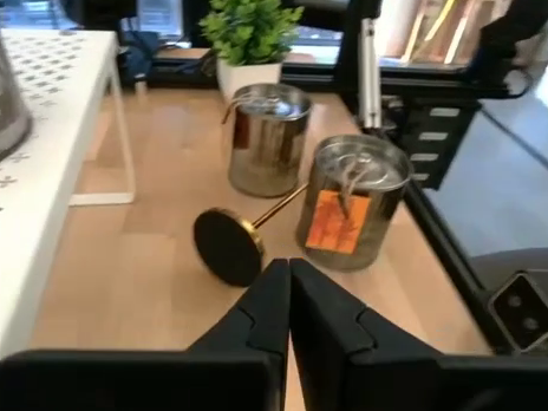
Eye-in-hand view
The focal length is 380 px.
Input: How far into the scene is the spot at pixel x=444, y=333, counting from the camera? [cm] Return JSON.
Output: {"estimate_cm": 30.1}
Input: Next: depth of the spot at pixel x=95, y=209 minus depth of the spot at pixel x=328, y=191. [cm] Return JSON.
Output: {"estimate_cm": 6.5}
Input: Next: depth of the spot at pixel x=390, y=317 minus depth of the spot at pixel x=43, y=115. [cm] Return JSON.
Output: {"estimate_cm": 12.7}
